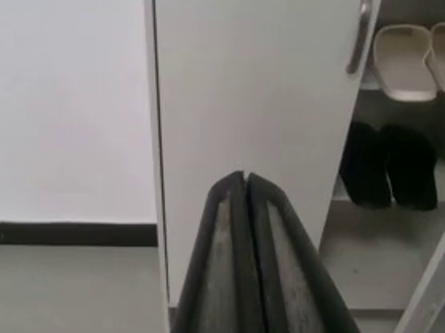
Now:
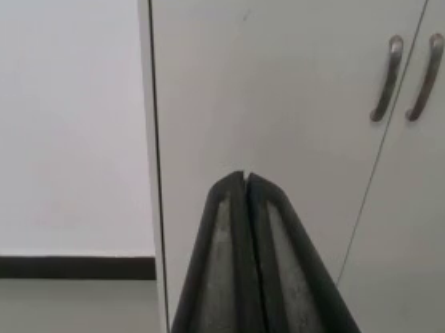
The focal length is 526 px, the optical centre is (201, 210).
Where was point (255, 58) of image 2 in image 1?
[243, 15]
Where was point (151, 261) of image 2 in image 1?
[153, 228]
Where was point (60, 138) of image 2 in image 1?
[68, 106]
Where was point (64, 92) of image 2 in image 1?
[73, 62]
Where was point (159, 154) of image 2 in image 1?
[160, 104]
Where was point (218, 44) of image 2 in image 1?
[211, 1]
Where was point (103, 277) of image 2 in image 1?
[107, 244]
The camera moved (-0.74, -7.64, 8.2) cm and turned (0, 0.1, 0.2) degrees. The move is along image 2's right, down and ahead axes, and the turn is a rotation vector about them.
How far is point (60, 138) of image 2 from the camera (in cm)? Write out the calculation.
Match in image 1: (68, 106)
Lens distortion: small
Corrected for the turn = (68, 106) rotated by (0, -0.1, -0.2) degrees = (67, 106)
Shift in y = 106 - 138 = -32 px
Pixels from centre = 106 - 210 = -104 px
Depth = (focal length * move down - pixels from centre * move ahead) / shift = (526 * (-7.64) - (-104) * 8.2) / (-32) = (-4018.64 - (-852.8)) / (-32) = -3165.84 / (-32) = 98.9 cm
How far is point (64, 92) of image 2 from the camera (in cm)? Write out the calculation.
Match in image 1: (73, 62)
Lens distortion: small
Corrected for the turn = (73, 62) rotated by (0, -0.1, -0.2) degrees = (72, 62)
Shift in y = 62 - 92 = -30 px
Pixels from centre = 62 - 210 = -148 px
Depth = (focal length * move down - pixels from centre * move ahead) / shift = (526 * (-7.64) - (-148) * 8.2) / (-30) = (-4018.64 - (-1213.6)) / (-30) = -2805.04 / (-30) = 93.5 cm
